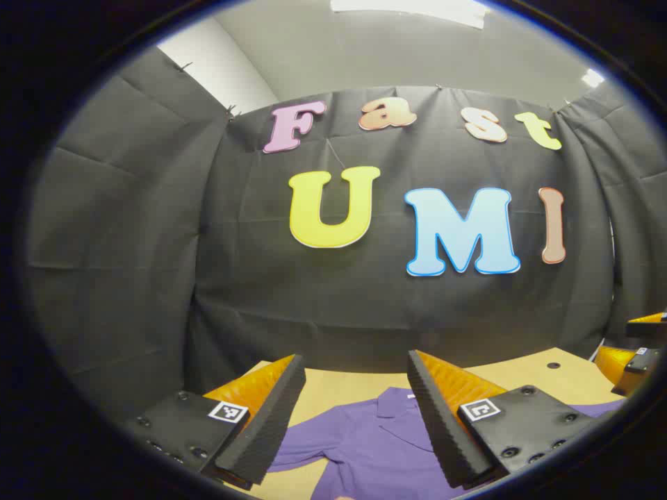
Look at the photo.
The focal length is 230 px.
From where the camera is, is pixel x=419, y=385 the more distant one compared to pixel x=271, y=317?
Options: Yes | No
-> No
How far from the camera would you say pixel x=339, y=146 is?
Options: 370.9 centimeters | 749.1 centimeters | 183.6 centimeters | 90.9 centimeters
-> 90.9 centimeters
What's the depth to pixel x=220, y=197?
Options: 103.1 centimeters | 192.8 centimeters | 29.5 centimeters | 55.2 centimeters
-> 103.1 centimeters
